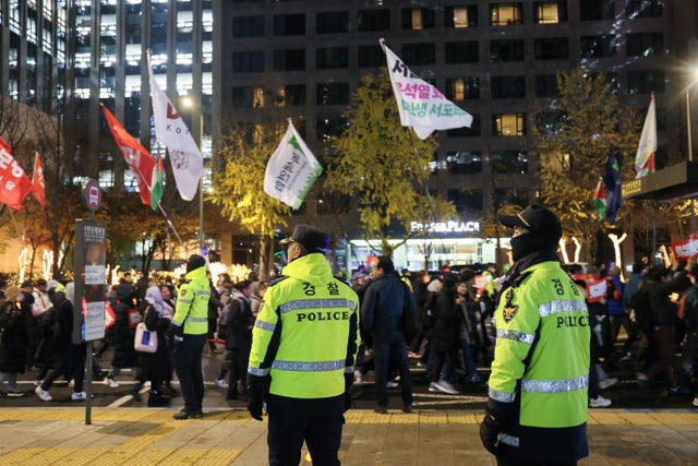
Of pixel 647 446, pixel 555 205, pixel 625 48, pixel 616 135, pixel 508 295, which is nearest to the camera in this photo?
pixel 508 295

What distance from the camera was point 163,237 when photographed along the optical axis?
46906mm

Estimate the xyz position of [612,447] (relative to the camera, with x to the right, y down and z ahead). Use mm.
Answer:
(2534, 2067, 6570)

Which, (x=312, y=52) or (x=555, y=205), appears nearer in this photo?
(x=555, y=205)

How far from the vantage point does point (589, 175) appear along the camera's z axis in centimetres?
3119

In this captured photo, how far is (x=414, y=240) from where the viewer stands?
50.7 metres

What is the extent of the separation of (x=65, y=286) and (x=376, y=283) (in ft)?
25.8

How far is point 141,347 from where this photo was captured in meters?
10.3

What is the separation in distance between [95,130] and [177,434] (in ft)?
230

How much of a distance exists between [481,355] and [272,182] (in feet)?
26.1

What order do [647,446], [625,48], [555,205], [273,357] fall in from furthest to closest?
[625,48] → [555,205] → [647,446] → [273,357]

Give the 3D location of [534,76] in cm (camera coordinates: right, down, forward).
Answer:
(1500, -1258, 5509)

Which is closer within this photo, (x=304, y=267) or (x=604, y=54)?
(x=304, y=267)

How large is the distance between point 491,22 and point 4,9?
41628 mm

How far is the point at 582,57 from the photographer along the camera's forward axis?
5478cm

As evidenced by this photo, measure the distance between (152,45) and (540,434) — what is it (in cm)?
7716

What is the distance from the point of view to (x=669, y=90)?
5297 centimetres

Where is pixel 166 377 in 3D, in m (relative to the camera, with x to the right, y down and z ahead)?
(-2.78, 2.19, 10.40)

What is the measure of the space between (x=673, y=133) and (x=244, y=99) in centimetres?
3381

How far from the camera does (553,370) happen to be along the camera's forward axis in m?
3.46

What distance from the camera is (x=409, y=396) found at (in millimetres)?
8852

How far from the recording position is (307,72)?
56.5 m

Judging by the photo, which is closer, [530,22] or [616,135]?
[616,135]
